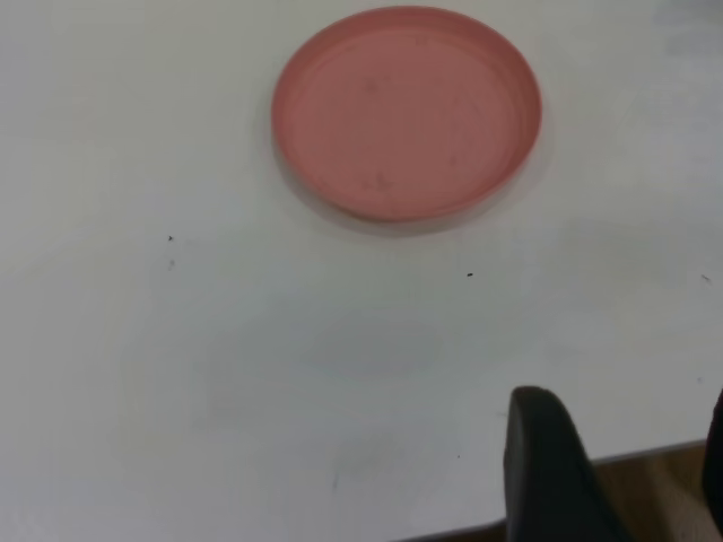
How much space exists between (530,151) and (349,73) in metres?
0.157

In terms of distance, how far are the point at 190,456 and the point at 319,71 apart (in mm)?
304

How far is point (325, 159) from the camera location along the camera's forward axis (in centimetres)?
50.7

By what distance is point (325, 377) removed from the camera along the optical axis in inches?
17.32

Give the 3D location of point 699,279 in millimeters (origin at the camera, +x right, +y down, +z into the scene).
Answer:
(215, 0, 455)

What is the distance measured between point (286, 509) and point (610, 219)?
28.7cm

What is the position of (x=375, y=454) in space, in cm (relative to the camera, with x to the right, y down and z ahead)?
(0.4, 10.6, 41.7)

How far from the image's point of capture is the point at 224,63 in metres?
0.560

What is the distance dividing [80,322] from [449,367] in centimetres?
24.6

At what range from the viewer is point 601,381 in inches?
16.94

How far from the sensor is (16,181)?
0.519 meters

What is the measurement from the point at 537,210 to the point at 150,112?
0.304m

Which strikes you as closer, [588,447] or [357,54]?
[588,447]

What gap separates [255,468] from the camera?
0.417 metres

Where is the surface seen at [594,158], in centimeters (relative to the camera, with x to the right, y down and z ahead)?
(16.3, -8.7, 50.2)

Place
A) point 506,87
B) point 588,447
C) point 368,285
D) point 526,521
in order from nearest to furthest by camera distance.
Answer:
point 526,521 → point 588,447 → point 368,285 → point 506,87

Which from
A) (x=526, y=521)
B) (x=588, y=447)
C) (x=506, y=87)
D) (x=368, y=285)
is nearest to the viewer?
(x=526, y=521)

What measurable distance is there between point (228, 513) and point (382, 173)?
0.250 metres

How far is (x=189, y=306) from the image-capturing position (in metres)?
0.467

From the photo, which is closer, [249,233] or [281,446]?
[281,446]

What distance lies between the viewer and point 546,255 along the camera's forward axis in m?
0.470

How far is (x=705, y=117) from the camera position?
1.677 feet

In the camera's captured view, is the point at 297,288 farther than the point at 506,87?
No
